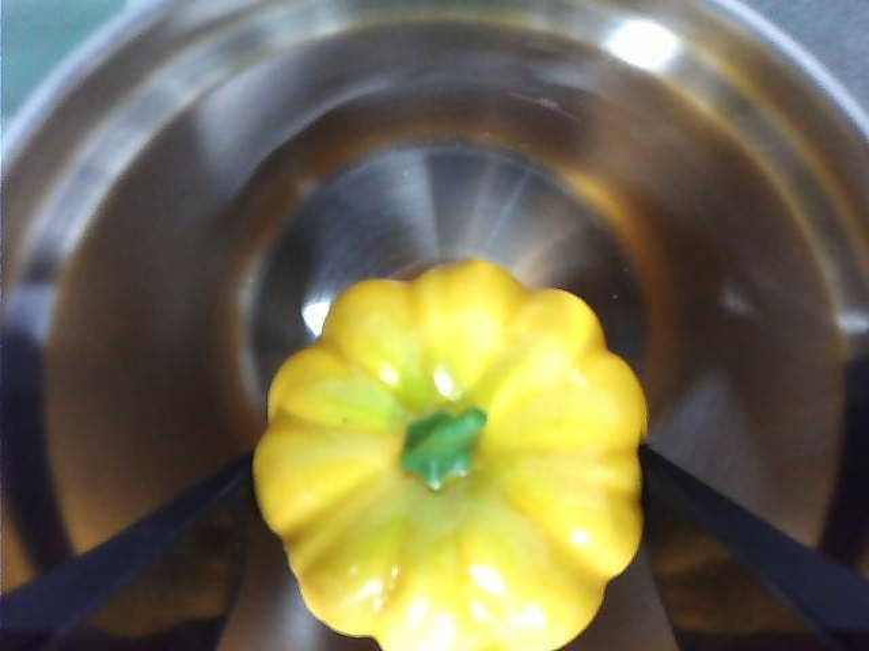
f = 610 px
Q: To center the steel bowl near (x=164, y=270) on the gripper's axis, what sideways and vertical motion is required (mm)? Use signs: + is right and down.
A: [-65, -32]
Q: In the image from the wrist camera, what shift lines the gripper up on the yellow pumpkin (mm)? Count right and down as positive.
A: [0, -15]
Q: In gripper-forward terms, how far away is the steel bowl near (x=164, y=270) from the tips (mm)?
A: 33
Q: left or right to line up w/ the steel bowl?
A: left
